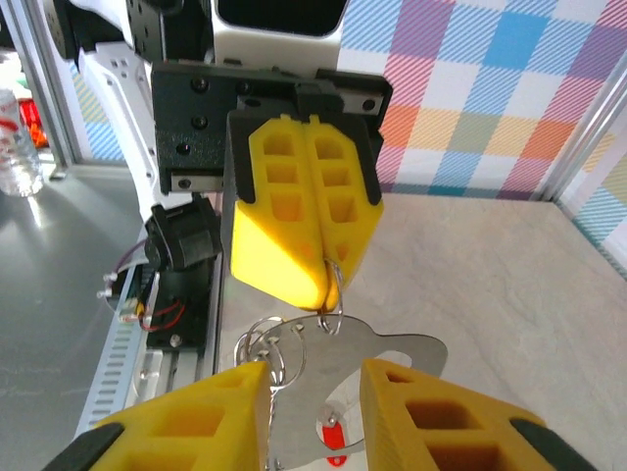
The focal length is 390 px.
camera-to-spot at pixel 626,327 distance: 60.1 centimetres
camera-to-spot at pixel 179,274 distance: 47.3 centimetres
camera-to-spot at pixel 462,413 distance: 6.9 centimetres
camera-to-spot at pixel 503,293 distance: 61.8 centimetres
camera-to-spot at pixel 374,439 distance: 7.7 centimetres
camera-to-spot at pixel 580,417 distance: 47.5 centimetres
